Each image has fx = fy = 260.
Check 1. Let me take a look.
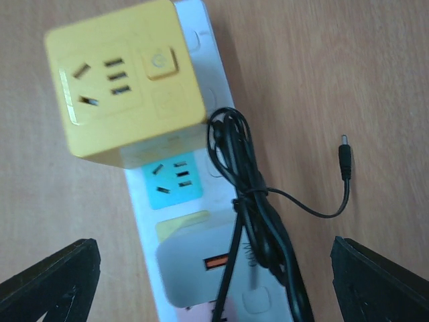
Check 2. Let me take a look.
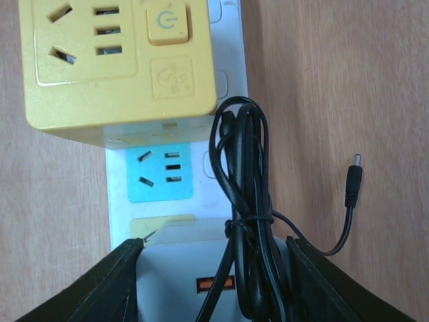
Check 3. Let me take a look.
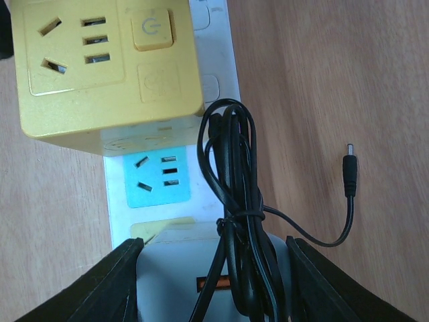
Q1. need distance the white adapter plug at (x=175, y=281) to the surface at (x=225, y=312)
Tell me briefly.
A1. Approximately 18 mm.

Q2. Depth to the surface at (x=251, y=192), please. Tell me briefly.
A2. Roughly 78 mm.

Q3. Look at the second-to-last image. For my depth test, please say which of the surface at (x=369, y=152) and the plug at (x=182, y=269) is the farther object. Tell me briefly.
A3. The surface at (x=369, y=152).

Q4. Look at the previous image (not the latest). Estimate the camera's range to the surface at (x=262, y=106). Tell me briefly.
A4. I'd estimate 169 mm.

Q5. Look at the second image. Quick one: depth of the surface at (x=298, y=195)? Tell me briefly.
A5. 167 mm or so.

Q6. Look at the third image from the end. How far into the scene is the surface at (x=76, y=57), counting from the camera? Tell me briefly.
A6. Around 111 mm.

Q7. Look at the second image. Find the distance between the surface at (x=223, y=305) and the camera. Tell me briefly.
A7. It's about 80 mm away.

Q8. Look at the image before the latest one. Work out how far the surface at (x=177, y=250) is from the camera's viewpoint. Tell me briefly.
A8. Approximately 84 mm.

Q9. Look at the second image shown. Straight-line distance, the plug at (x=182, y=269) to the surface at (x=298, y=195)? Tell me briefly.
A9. That's roughly 106 mm.

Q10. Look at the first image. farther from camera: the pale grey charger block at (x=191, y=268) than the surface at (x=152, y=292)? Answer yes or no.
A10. No.

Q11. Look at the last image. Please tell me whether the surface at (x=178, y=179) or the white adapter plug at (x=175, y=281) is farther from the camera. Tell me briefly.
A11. The surface at (x=178, y=179), it's more distant.

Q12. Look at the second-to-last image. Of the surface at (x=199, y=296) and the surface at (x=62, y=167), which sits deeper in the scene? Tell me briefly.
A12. I'd go with the surface at (x=62, y=167).

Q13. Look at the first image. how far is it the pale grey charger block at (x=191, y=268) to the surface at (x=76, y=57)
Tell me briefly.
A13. It's about 100 mm.

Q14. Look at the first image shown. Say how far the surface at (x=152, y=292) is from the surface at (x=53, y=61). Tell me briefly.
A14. About 157 mm.

